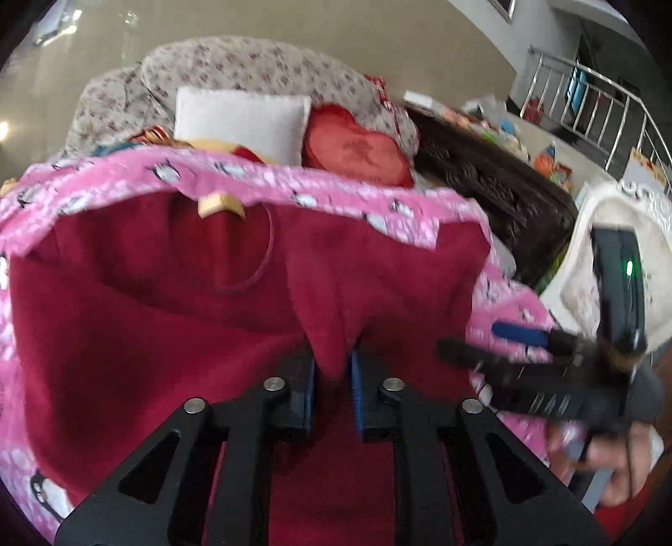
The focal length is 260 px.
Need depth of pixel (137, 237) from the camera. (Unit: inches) roughly 6.4 inches
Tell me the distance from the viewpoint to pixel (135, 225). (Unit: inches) roughly 6.5 inches
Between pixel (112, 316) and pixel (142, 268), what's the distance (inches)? roughly 1.8 inches
